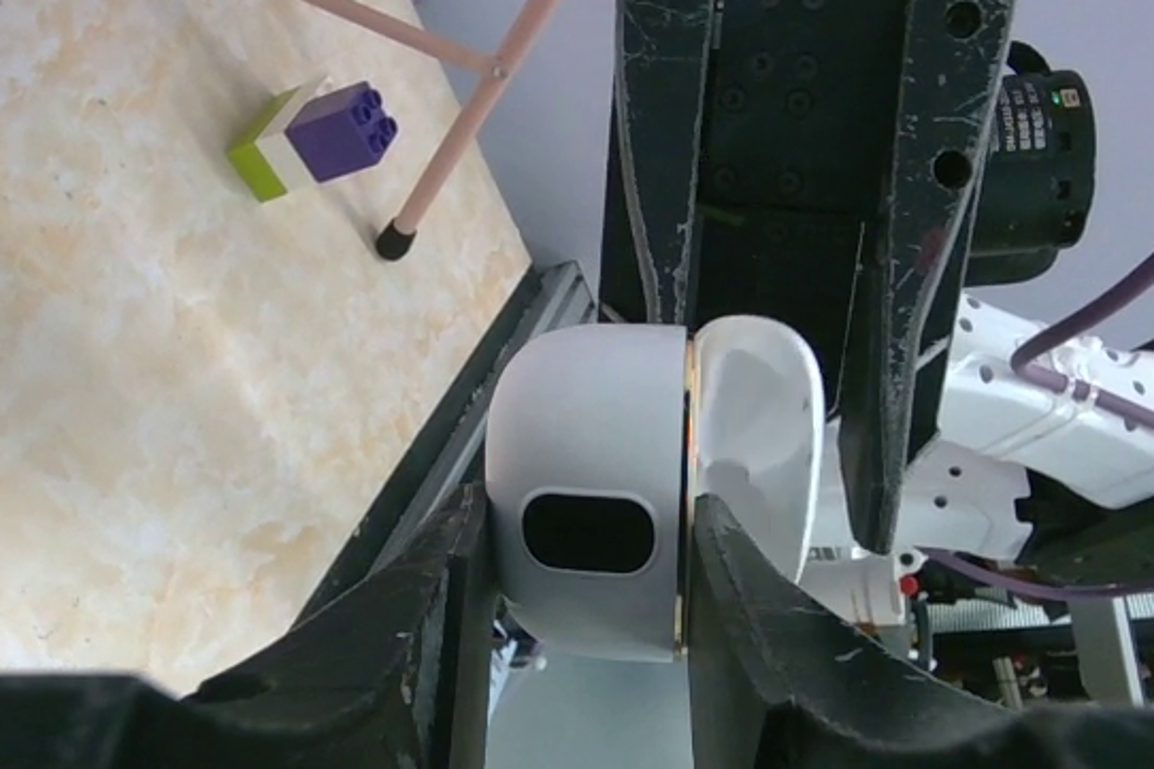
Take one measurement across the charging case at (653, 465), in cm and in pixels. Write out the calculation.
True span ≈ 4.8 cm
Edge pixels: (653, 326), (653, 659)
Span in pixels = 659 - 326 = 333 px
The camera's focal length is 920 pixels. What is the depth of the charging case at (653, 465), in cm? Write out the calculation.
Depth = focal length · true span / span in pixels = 920 · 4.8 / 333 = 13.3 cm
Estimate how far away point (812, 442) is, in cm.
13.6
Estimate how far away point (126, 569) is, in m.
0.383
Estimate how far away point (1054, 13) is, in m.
0.631
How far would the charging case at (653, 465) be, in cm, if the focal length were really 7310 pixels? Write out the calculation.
Depth = focal length · true span / span in pixels = 7310 · 4.8 / 333 = 105.4 cm
